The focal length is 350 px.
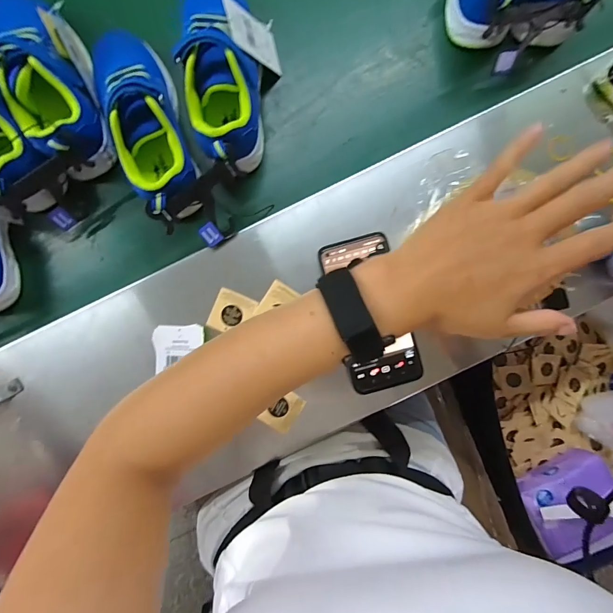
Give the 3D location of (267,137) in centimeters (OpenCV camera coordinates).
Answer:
(-4.5, -19.2, 40.7)

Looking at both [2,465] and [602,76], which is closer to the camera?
[602,76]

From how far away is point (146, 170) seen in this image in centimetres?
37.9

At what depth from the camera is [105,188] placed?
0.41 metres

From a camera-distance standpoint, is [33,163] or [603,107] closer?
[33,163]

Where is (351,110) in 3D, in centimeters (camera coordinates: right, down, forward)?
(5.0, -22.0, 40.7)

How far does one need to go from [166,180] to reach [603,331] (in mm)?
711

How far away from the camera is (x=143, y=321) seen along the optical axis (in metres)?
0.40

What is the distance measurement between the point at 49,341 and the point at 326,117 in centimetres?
39.4

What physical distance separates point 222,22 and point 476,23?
10.43 inches

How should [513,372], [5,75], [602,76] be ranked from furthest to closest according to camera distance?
[513,372]
[602,76]
[5,75]

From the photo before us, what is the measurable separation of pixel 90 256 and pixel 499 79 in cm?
51.7

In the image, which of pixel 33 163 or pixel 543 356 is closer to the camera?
pixel 33 163

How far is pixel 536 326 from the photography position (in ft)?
0.76

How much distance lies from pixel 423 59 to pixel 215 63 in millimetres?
239

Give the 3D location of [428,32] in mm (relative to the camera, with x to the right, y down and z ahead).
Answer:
(140, -316, 421)

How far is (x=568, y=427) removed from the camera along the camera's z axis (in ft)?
1.89

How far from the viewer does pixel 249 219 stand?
0.40 m

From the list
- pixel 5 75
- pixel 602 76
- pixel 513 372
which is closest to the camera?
pixel 5 75

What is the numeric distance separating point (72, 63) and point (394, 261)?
0.38 metres

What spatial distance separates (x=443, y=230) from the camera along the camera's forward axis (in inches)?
9.07

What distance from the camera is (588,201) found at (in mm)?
213

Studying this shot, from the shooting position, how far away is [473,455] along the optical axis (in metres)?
0.54
